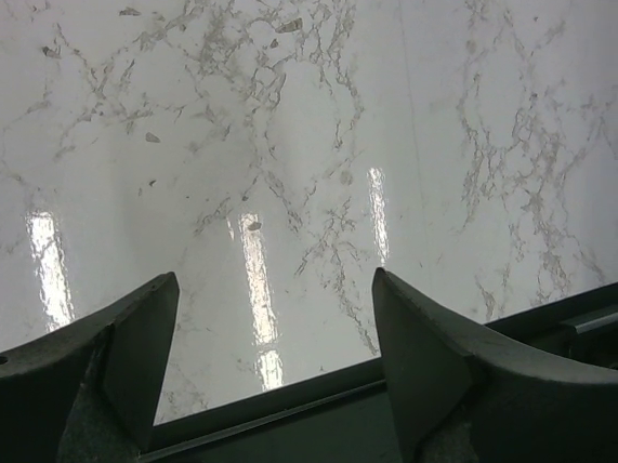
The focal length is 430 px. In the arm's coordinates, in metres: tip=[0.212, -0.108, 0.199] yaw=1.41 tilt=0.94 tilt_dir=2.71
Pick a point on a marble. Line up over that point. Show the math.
Marble: pixel (267, 135)
Spot straight below the gripper: (190, 257)
Offset right in the image ≈ 0.062 m
Offset up in the image ≈ 0.098 m
Image right, in the arm's axes = (cos(yaw), sin(yaw)) = (cos(1.41), sin(1.41)) = (0.160, 0.987)
Image up, in the arm's axes = (-sin(yaw), cos(yaw)) = (-0.987, 0.160)
Move = offset right × image right + offset up × image up = 0.062 × (0.160, 0.987) + 0.098 × (-0.987, 0.160) = (-0.087, 0.077) m
Goal = tip + move = (0.212, -0.108) + (-0.087, 0.077) = (0.125, -0.031) m
Length of the move = √((-0.087)² + 0.077²) = 0.116 m
Lined up to begin with (within 0.02 m)? 0.116 ≥ 0.02, so no
